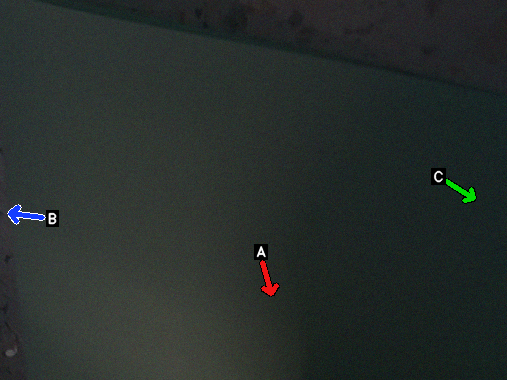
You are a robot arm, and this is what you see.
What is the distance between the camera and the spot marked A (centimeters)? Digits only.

9

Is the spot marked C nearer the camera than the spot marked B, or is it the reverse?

spot marked C

